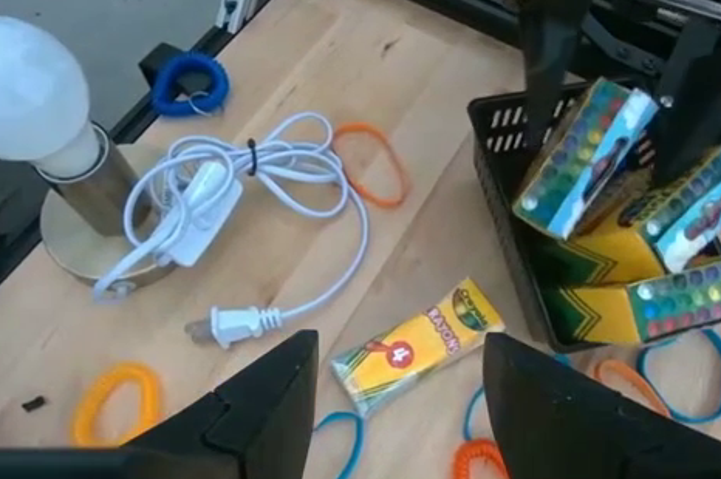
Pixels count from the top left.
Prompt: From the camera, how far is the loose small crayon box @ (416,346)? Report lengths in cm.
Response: About 27.7 centimeters.

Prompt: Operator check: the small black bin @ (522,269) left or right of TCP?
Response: Right.

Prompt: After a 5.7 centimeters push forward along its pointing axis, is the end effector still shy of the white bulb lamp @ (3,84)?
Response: Yep.

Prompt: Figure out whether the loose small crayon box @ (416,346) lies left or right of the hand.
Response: Right.

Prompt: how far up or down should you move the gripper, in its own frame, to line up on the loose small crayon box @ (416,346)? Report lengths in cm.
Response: Down: 8.4 centimeters.

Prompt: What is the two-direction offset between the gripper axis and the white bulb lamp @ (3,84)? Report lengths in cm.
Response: Left: 15.1 centimeters, then up: 5.4 centimeters.

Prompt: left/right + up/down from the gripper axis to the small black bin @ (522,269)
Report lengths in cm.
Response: Right: 7.5 centimeters, then down: 4.1 centimeters.

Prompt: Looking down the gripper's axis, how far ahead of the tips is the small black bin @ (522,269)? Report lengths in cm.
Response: About 15.5 centimeters.

